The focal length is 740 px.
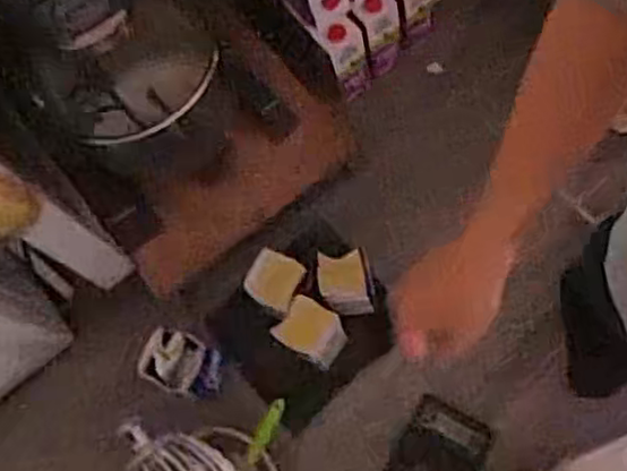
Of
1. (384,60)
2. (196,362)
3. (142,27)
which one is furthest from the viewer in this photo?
(384,60)

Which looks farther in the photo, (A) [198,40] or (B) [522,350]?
(B) [522,350]

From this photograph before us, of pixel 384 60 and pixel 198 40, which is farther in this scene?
pixel 384 60

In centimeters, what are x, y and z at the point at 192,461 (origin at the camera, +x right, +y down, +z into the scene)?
(-16.8, 32.7, 119.3)

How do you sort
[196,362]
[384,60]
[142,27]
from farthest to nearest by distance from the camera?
[384,60], [196,362], [142,27]

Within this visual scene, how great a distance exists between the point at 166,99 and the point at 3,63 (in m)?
0.298

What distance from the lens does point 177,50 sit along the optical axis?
1149 mm

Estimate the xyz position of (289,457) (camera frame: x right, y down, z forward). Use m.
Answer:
(-0.029, 0.337, 1.218)

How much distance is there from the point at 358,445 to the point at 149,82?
0.651 meters

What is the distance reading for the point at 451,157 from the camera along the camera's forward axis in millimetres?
1567

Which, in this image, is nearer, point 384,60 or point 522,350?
point 522,350

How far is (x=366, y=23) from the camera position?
134.3cm

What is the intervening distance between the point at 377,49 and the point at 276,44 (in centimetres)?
20.3

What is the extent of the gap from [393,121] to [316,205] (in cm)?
22.8

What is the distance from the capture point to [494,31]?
4.943ft

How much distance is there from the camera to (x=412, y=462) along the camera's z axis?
1.235 meters

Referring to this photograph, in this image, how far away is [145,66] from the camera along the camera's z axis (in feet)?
3.711

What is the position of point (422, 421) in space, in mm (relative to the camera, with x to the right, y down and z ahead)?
(184, 303, 1251)

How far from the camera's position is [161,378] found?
1.203m

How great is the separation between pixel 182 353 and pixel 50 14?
55.2cm

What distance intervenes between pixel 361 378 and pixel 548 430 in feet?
1.051

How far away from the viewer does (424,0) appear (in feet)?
4.495

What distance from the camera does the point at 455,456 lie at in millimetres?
1231
